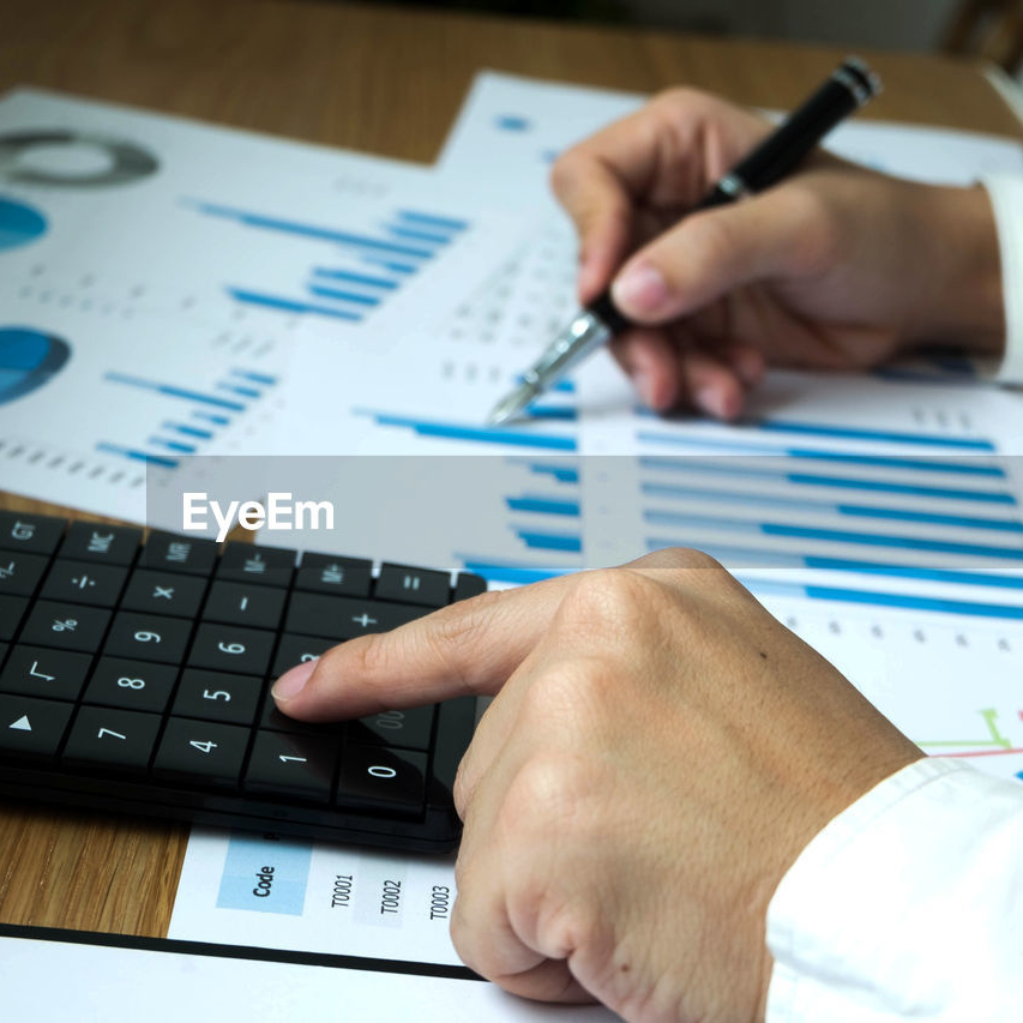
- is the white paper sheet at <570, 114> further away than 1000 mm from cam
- no
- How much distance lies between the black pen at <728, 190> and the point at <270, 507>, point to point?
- 158 mm
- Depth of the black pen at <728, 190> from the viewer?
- 481 mm
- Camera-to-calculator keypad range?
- 358 mm
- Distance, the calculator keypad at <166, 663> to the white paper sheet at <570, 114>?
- 306 mm
